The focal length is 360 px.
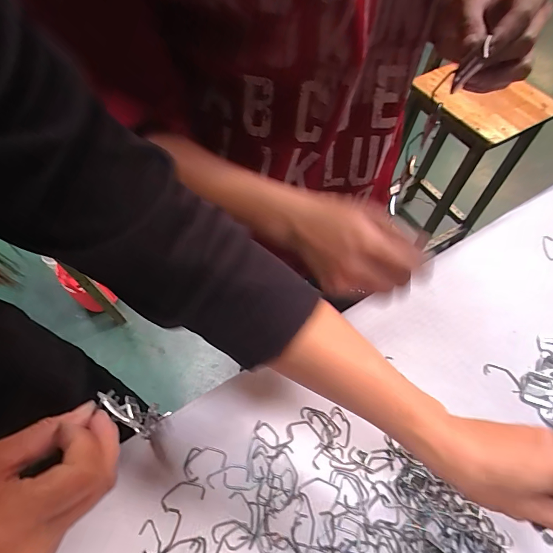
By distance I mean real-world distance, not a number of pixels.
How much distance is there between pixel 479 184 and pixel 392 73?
1039 mm

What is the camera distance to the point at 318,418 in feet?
1.237

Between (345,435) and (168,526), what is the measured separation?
189 mm

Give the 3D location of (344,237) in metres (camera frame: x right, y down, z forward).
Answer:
(0.053, -0.030, 0.279)

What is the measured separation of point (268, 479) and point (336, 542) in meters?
0.080

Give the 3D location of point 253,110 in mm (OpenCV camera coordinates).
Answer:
(-22, -159, 341)

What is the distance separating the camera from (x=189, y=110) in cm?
35.4

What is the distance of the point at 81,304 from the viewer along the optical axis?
48.21 inches

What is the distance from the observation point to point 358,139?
36.0 centimetres

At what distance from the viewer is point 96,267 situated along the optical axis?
0.214 meters

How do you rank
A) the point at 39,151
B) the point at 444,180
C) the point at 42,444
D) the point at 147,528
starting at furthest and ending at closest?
the point at 444,180
the point at 147,528
the point at 42,444
the point at 39,151

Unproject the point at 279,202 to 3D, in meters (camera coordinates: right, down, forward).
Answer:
(0.003, -0.065, 0.310)

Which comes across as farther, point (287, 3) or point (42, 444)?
point (287, 3)

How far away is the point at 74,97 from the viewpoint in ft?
0.533

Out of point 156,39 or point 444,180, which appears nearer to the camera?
point 156,39

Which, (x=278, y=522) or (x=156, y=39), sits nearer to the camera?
(x=156, y=39)

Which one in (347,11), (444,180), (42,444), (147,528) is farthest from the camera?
(444,180)

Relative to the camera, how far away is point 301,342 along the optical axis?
248mm

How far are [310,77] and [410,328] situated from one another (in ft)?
0.968

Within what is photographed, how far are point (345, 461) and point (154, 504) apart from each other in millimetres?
188

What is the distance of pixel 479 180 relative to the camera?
1.174 meters

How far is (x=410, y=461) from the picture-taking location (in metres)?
0.357

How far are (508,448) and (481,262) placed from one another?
0.910 ft
